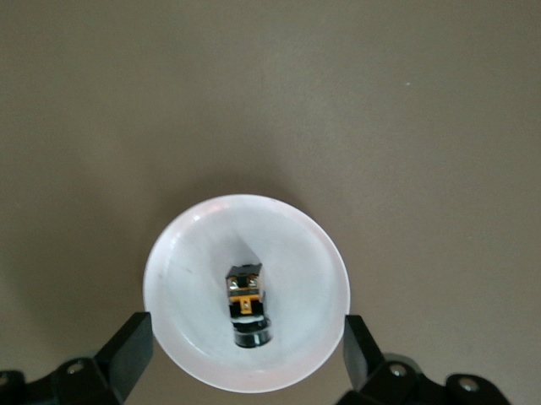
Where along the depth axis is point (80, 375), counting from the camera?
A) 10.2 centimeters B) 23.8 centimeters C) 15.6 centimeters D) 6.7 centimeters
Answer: A
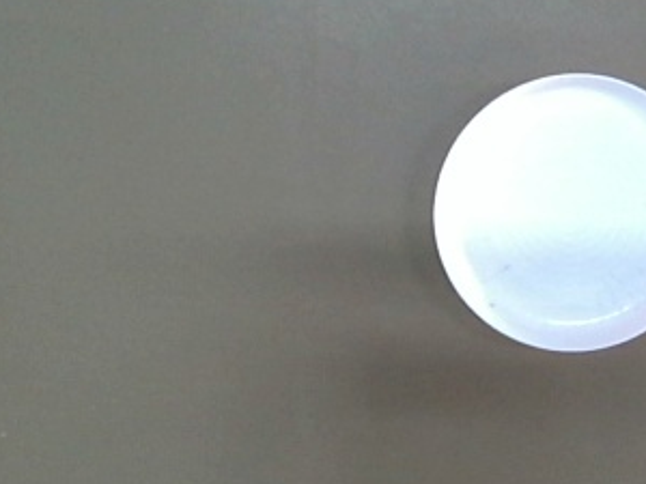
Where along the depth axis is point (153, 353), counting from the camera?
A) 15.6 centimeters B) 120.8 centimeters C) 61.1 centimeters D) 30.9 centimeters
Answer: C
